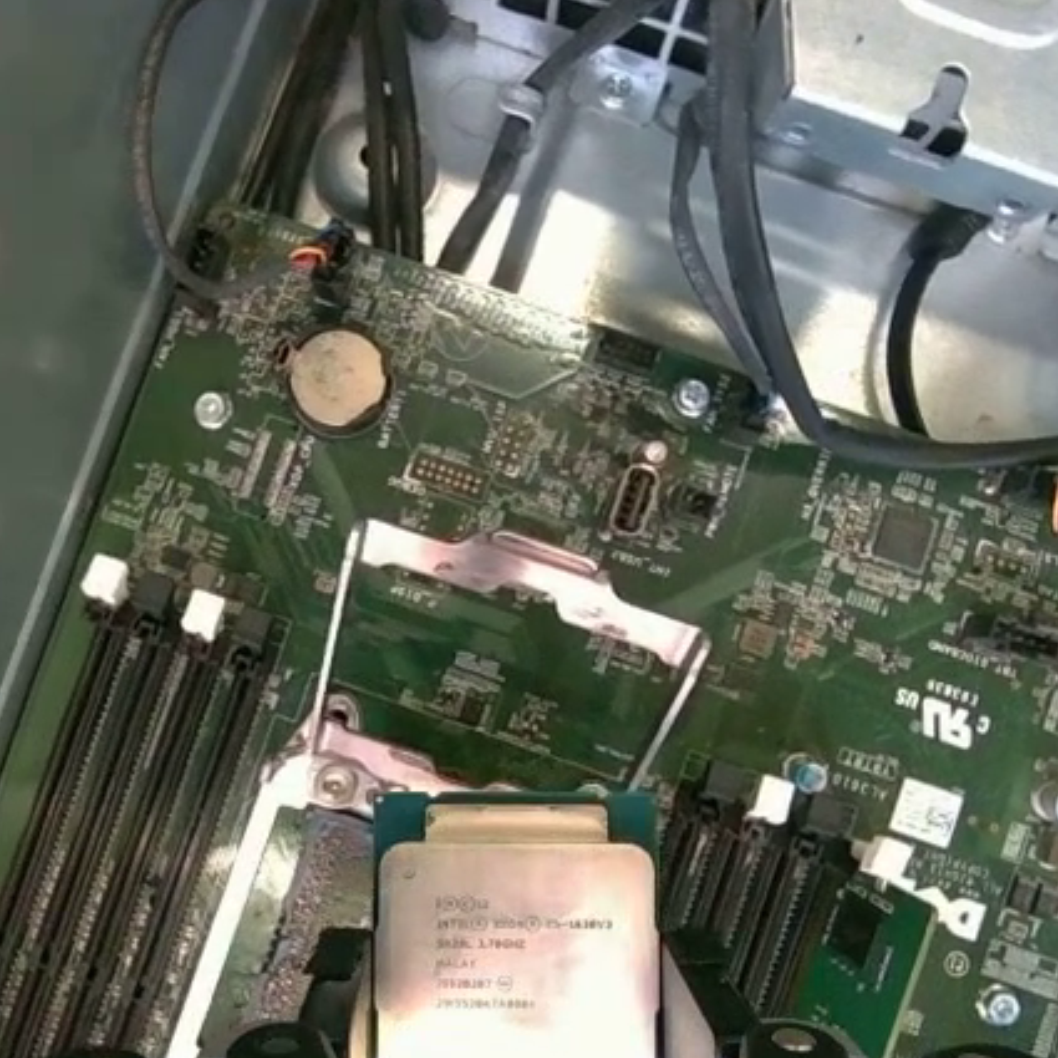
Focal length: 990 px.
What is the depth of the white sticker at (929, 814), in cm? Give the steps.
Real size ~ 1.3 cm
Edge pixels: (896, 804), (956, 822)
Size in the image = sqrt((956 - 896)**2 + (822 - 804)**2) = 63 px
Depth = focal length * real size / size in the image = 990 * 1.3 / 63 = 20.4 cm
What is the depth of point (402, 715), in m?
0.21
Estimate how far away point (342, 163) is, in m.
0.23
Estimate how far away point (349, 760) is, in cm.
19.6
